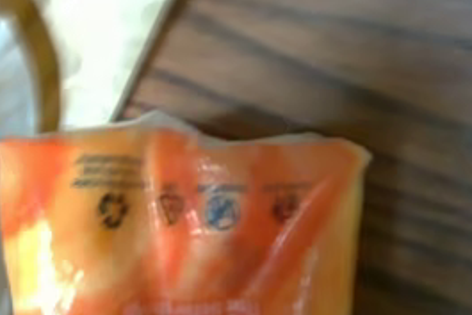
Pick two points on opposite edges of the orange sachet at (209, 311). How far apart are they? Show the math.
Real size ≈ 4.3 cm
Edge pixels: (15, 311), (349, 311)
Size in pixels = 349 - 15 = 334 px
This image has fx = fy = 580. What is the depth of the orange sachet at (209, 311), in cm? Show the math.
Depth = focal length * real size / size in pixels = 580 * 4.3 / 334 = 7.5 cm
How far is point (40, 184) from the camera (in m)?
0.073
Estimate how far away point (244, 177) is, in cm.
7.3
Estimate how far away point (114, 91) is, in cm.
11.9
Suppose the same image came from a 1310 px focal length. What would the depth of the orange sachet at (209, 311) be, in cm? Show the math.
Depth = focal length * real size / size in pixels = 1310 * 4.3 / 334 = 16.9 cm
